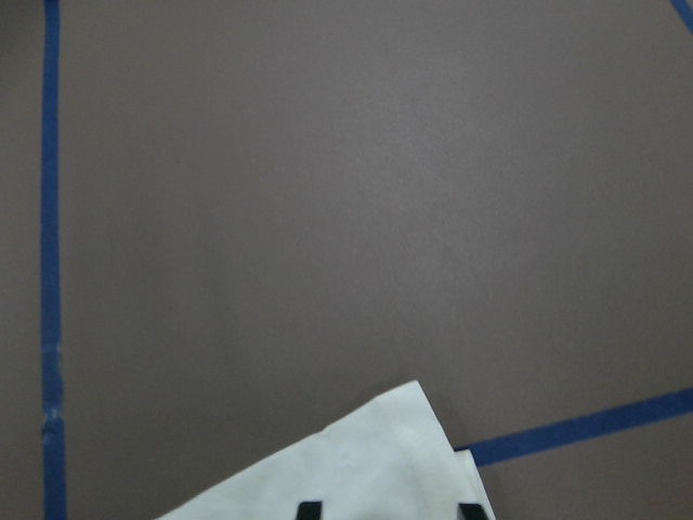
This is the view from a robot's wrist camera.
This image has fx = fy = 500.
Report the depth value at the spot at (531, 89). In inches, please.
11.7 in
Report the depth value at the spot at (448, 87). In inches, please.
11.8 in
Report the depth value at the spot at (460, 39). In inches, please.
12.4 in
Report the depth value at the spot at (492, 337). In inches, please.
9.5 in
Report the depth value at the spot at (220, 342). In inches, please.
9.7 in
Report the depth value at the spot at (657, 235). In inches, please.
10.1 in
